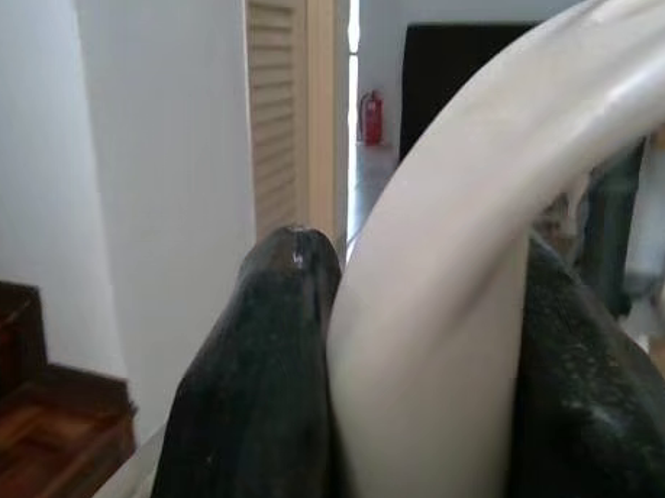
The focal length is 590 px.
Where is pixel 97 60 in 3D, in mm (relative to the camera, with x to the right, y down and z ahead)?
(-361, -291, 897)

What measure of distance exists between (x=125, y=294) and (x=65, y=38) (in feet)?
1.38

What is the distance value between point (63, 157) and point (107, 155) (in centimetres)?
6.7

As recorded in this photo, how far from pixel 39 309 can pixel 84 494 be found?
332 millimetres

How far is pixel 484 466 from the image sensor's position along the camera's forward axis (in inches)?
2.43

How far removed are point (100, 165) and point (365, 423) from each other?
95.2 cm

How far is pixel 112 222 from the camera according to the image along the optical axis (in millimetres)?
962

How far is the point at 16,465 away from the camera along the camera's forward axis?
909mm

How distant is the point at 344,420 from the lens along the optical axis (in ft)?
0.20

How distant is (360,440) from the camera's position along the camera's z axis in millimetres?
62

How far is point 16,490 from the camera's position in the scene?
868mm

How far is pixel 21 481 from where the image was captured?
0.88 metres

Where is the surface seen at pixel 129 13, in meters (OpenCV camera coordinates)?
(-0.331, -0.384, 0.951)

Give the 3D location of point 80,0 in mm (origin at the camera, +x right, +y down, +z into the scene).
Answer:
(-370, -365, 855)

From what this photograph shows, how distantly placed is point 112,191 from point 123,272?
14.3cm

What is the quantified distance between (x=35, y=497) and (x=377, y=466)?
38.66 inches

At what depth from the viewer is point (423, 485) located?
6.2cm

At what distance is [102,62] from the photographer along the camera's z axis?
90.7cm
